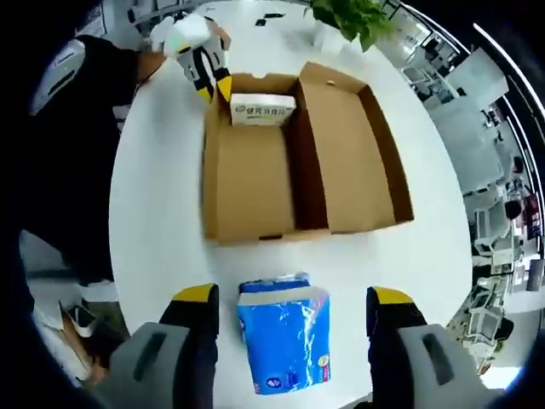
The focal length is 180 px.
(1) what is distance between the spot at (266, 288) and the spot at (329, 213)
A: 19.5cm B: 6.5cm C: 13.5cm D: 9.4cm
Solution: C
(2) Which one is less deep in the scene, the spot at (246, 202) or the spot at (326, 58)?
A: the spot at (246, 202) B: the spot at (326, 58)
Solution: A
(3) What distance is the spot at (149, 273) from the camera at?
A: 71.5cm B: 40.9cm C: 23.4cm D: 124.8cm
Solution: C
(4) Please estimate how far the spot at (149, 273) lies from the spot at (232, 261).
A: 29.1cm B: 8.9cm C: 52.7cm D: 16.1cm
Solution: D
